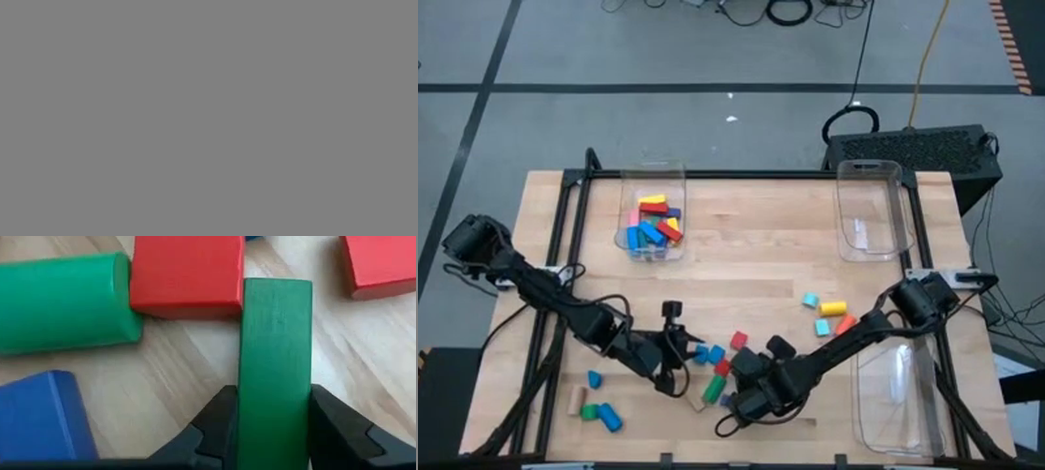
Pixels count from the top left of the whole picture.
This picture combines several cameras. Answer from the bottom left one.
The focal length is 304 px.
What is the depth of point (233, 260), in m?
0.10
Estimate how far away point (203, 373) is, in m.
0.11
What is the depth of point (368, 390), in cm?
11.1
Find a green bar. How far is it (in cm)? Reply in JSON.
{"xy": [272, 381], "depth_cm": 9.7}
